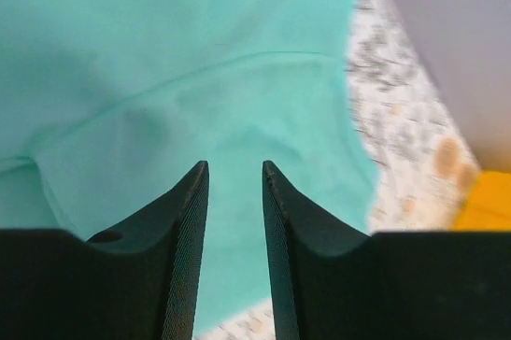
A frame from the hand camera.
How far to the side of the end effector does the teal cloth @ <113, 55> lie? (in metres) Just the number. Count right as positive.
-0.065

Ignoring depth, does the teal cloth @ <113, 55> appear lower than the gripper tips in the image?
no

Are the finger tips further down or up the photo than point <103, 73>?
down

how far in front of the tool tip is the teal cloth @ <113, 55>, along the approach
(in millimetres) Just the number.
70

